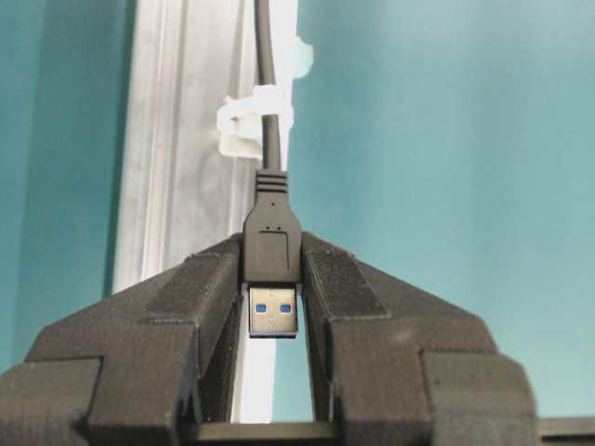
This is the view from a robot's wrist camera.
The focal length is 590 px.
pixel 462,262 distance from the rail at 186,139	4.8 inches
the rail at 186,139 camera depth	8.5 inches
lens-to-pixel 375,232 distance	9.6 inches
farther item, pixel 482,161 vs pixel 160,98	pixel 482,161
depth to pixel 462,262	9.7 inches
